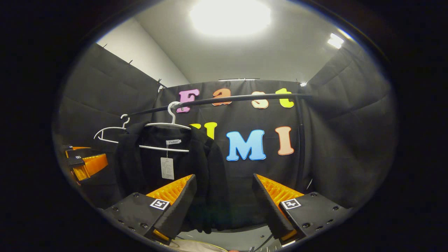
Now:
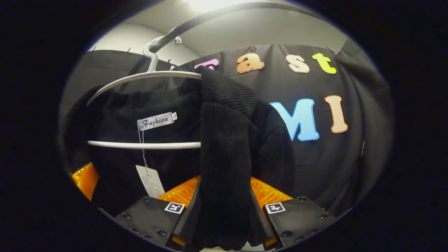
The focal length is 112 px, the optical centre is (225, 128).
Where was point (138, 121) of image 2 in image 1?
[166, 141]
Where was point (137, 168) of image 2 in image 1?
[161, 158]
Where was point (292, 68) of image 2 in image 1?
[253, 104]
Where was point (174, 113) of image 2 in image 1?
[180, 140]
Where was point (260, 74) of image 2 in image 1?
[228, 108]
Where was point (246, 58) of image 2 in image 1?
[221, 92]
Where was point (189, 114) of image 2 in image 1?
[185, 140]
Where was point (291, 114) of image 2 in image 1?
[245, 141]
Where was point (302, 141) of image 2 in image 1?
[253, 160]
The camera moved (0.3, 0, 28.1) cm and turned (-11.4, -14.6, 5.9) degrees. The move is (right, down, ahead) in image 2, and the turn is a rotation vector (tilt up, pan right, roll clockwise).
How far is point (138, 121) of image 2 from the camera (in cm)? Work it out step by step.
Match in image 1: (166, 141)
Lens distortion: too large to triangulate
Depth ~ 11.0 cm
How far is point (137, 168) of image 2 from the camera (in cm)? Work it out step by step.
Match in image 1: (161, 158)
Lens distortion: too large to triangulate
Depth ~ 11.0 cm
